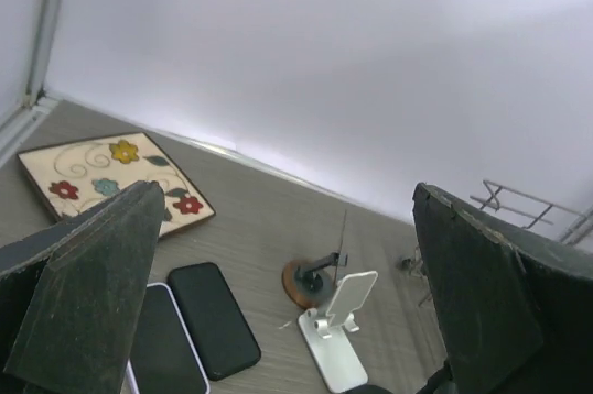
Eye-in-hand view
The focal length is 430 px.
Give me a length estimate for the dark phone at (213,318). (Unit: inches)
5.8 inches, roughly.

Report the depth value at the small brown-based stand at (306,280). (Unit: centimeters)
It's about 65.3 centimeters away.

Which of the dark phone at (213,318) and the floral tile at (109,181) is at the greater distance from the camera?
The floral tile is farther.

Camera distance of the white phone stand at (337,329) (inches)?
23.7 inches, roughly.

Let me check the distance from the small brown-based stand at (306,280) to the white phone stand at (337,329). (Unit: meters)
0.085 meters or so.

